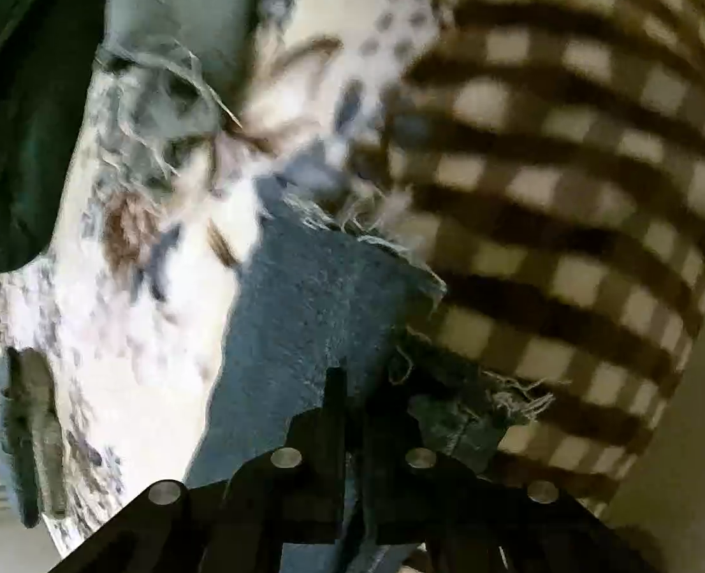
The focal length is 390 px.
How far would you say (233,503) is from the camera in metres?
0.059

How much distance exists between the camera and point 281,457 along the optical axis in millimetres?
71

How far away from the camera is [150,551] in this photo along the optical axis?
4.6cm

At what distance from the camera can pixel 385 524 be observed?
0.193ft

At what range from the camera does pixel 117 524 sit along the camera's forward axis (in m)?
0.051

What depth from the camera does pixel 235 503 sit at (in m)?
0.059

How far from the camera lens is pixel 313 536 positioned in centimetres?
6.0
